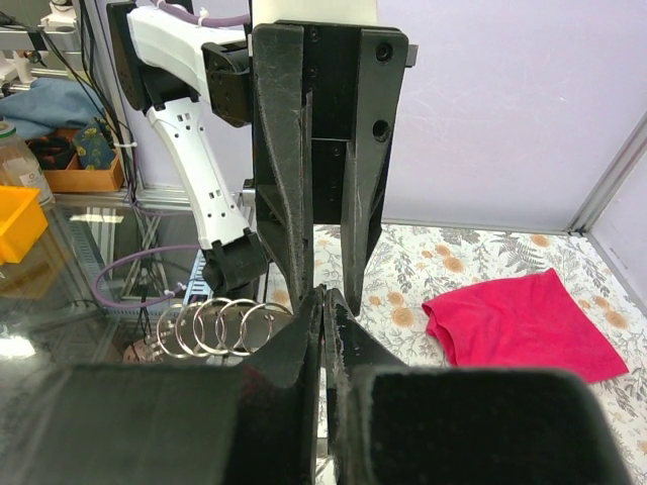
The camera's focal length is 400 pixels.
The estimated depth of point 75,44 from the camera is 25.0 inches.
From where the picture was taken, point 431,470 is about 1.1 inches away.
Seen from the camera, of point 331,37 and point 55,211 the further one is point 55,211.
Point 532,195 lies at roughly 35.2 inches from the camera.
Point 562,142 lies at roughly 31.5 inches from the camera.
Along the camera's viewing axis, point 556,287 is 28.8 inches out.
